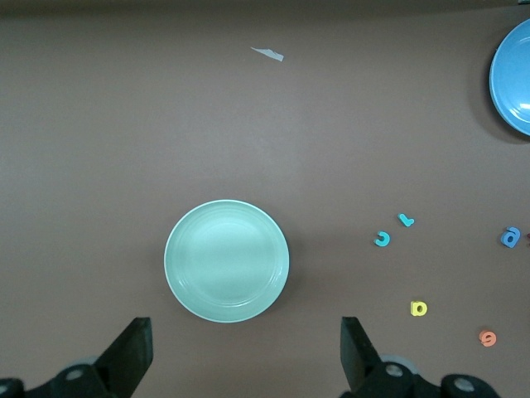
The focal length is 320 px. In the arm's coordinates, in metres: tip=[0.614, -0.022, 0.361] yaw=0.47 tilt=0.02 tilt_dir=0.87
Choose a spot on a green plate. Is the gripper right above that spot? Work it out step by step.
Green plate: pixel (227, 252)
Going straight down, the gripper lands at: (256, 223)
Gap right in the picture ≈ -0.049 m
Gap up in the picture ≈ -0.047 m
Picture right, in the arm's axes = (cos(yaw), sin(yaw)) = (cos(0.47), sin(0.47)) = (0.892, 0.453)
Picture up, in the arm's axes = (-sin(yaw), cos(yaw)) = (-0.453, 0.892)
Move = gap right · picture right + gap up · picture up = -0.049 · (0.892, 0.453) + (-0.047) · (-0.453, 0.892) = (-0.022, -0.064) m
Goal = tip + move = (0.614, -0.022) + (-0.022, -0.064) = (0.592, -0.086) m
Length of the move = √((-0.022)² + (-0.064)²) = 0.068 m
Lined up (within 0.02 m)? 0.068 ≥ 0.02, so no
